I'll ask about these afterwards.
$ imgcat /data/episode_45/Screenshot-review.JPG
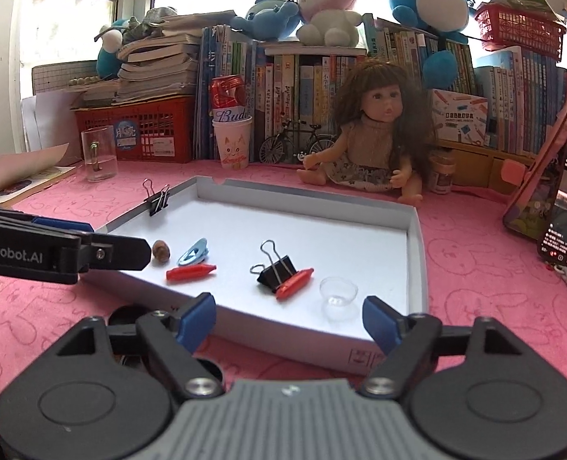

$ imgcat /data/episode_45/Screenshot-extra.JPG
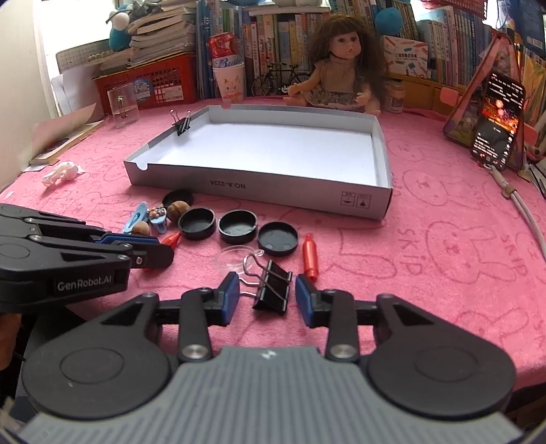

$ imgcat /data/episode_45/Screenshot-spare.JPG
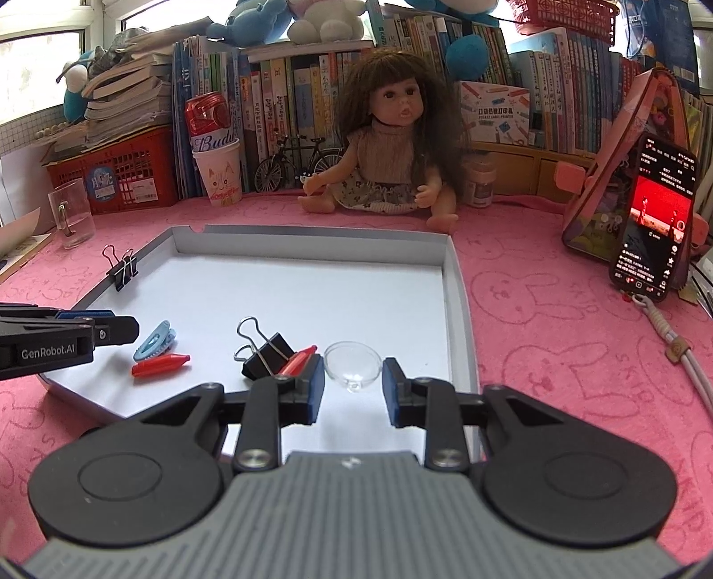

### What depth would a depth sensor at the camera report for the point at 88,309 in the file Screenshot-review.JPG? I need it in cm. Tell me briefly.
Around 22.3 centimetres.

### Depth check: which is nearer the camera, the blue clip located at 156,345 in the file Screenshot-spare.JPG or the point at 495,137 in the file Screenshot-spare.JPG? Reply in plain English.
Looks like the blue clip located at 156,345 in the file Screenshot-spare.JPG.

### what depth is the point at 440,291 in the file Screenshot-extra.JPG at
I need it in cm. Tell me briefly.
16.0 centimetres from the camera.

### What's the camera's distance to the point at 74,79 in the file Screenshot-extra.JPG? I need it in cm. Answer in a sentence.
It's roughly 54.4 centimetres from the lens.

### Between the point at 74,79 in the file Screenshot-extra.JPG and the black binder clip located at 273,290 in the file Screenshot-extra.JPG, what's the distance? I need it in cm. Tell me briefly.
Straight line: 89.1 centimetres.

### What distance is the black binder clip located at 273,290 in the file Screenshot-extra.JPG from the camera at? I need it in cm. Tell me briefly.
Close to 16.4 centimetres.

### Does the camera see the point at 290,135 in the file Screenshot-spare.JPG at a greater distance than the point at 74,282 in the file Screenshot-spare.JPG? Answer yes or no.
yes

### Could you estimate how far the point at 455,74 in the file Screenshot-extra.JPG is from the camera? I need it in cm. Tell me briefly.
45.6 centimetres from the camera.

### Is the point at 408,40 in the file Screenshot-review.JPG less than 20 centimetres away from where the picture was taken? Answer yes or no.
no

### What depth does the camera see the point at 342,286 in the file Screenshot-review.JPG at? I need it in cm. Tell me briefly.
Somewhere near 26.5 centimetres.

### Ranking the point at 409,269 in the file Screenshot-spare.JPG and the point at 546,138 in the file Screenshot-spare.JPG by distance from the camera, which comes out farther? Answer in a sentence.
My answer is the point at 546,138 in the file Screenshot-spare.JPG.

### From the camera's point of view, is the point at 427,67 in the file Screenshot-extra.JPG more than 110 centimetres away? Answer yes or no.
no

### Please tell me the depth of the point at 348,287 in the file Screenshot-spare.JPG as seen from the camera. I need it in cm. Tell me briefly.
Approximately 28.4 centimetres.

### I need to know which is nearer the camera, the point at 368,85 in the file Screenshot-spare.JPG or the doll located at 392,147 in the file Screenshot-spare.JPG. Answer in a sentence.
It looks like the point at 368,85 in the file Screenshot-spare.JPG is nearer.

